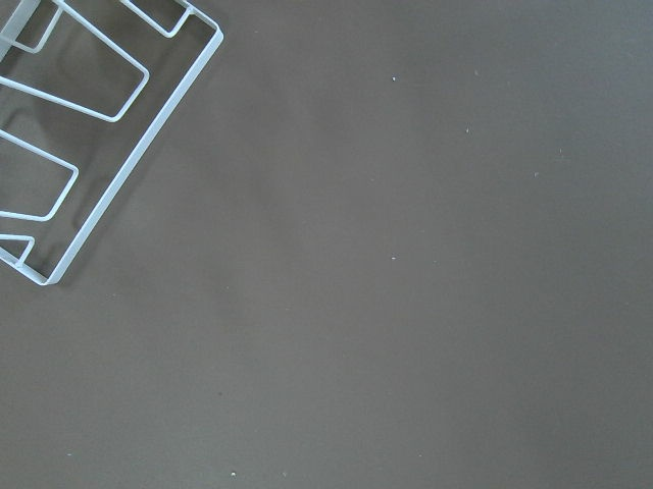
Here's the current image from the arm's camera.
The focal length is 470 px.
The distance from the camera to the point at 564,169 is 35.0 cm.
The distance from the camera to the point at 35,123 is 34.9 cm.
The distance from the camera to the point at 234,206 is 35.1 cm.
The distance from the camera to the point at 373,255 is 35.2 cm.
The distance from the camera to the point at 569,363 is 35.4 cm.
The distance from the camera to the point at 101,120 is 34.9 cm.
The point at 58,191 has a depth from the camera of 35.0 cm.
